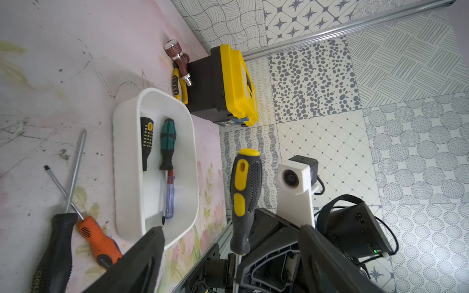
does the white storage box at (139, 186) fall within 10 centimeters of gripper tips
no
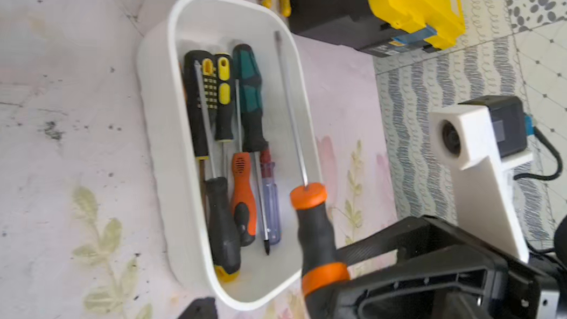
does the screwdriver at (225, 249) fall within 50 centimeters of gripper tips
yes
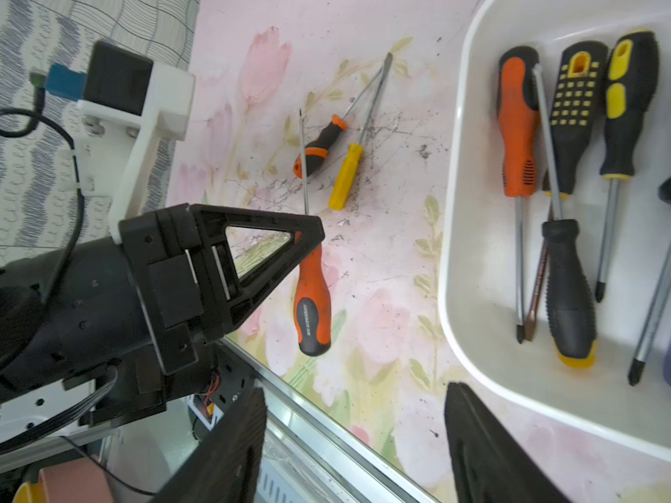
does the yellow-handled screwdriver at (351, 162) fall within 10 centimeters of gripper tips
no
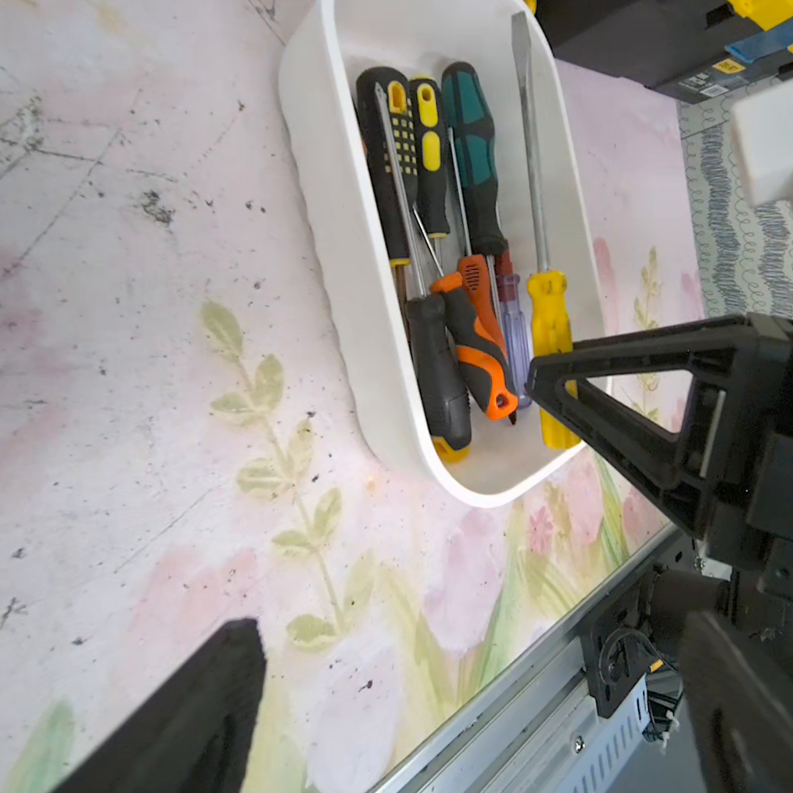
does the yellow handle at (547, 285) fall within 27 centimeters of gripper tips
yes
